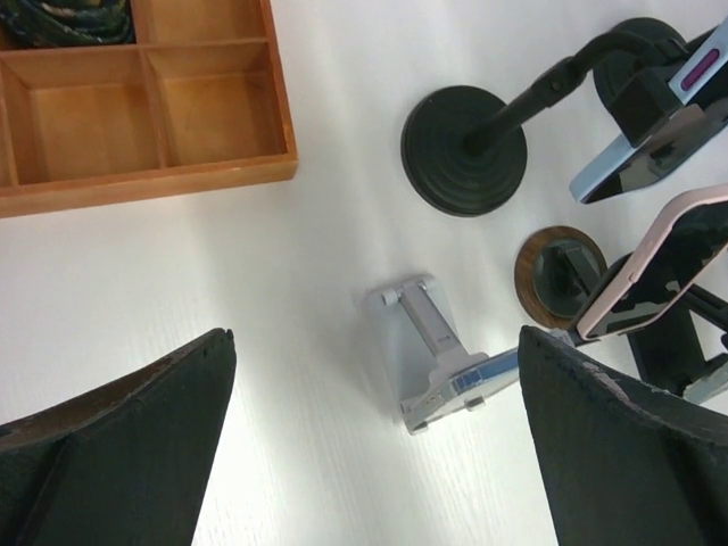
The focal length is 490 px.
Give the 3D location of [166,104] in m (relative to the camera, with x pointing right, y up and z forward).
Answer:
(-0.146, 0.125, 0.367)

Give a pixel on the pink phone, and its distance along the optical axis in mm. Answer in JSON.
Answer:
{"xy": [675, 255], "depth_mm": 308}

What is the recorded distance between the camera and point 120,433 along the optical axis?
8.5cm

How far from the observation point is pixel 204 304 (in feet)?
1.20

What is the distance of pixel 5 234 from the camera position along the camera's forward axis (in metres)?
0.34

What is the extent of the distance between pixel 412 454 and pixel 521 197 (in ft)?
0.78

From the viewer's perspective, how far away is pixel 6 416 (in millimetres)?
331

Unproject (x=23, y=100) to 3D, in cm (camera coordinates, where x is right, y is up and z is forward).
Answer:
(-22.7, 11.5, 33.2)

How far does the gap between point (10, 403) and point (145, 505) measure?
312 mm

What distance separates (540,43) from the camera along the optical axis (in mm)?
449

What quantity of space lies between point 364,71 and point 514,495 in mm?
378

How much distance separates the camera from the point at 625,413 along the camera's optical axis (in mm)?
81

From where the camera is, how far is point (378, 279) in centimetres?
39.7

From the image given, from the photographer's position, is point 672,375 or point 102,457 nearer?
point 102,457

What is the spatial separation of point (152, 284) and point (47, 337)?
0.08 metres

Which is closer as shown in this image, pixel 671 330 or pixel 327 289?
pixel 327 289

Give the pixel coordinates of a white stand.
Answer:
(436, 364)

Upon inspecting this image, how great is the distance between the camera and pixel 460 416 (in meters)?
0.40
